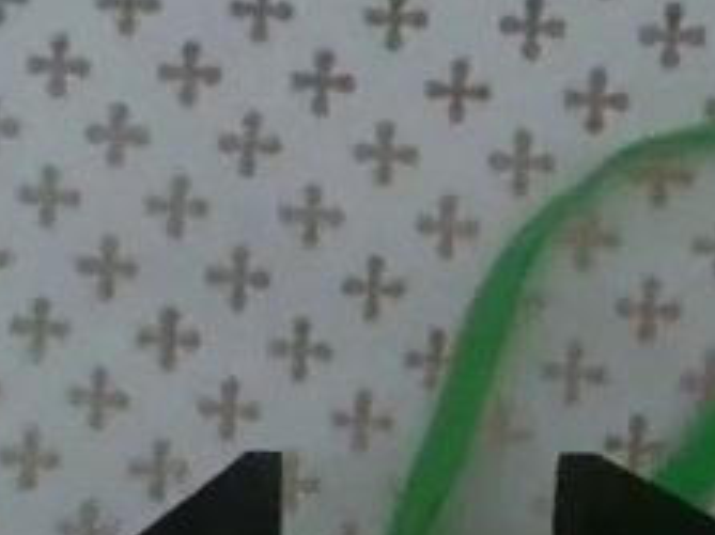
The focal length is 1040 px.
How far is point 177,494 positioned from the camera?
0.384 feet

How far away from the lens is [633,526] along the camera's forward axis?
85 mm

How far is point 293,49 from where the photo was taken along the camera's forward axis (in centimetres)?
11.6

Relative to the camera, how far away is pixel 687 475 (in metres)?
0.11

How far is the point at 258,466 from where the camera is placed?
0.10m
